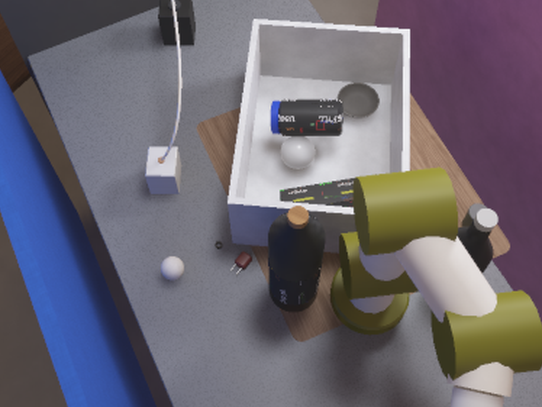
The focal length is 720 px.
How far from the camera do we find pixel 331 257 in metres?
1.351

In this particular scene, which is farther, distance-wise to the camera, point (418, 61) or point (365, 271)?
point (418, 61)

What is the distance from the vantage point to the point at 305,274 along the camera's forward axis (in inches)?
44.94

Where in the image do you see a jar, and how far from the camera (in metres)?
(307, 118), 1.348 metres

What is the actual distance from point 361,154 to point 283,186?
0.172m

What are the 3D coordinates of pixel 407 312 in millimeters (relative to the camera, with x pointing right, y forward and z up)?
(242, 1305, -191)

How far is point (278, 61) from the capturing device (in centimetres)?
148.1

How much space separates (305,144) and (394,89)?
0.737ft

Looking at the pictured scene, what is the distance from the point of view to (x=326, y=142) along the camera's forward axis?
145.6cm

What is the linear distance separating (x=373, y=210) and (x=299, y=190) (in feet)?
1.514

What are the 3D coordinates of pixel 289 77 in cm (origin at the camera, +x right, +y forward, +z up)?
(3.9, 152.7, 26.8)

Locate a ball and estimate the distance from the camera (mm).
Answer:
(297, 152), 1375 mm

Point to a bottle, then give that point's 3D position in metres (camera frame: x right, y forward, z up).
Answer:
(294, 259), at (0.036, 1.092, -0.084)

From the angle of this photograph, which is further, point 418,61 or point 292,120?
point 418,61

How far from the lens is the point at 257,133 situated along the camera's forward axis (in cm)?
146.6

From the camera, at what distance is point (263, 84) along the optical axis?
1520 millimetres

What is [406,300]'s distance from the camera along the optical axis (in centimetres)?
127.7

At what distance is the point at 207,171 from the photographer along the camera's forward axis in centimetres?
143.2

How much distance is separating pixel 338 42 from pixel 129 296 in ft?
2.054

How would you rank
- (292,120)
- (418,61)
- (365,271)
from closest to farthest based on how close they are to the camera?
1. (365,271)
2. (292,120)
3. (418,61)

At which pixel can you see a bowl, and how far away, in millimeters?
(358, 100), 1496 millimeters
